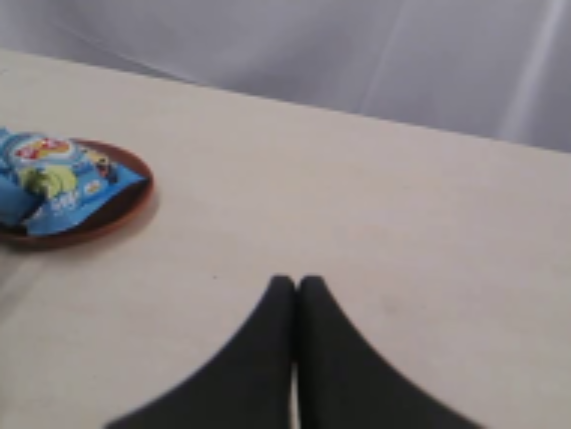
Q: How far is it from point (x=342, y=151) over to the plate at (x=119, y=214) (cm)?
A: 28.9
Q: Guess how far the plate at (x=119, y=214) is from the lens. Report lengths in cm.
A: 39.5
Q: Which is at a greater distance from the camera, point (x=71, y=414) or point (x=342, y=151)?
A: point (x=342, y=151)
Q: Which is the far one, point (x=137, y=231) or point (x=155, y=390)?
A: point (x=137, y=231)
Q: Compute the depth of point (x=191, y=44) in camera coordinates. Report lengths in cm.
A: 93.4
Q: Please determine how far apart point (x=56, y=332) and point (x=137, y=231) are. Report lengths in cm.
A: 11.0
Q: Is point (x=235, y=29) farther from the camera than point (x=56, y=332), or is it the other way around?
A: point (x=235, y=29)
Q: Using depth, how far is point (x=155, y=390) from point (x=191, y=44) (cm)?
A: 77.7
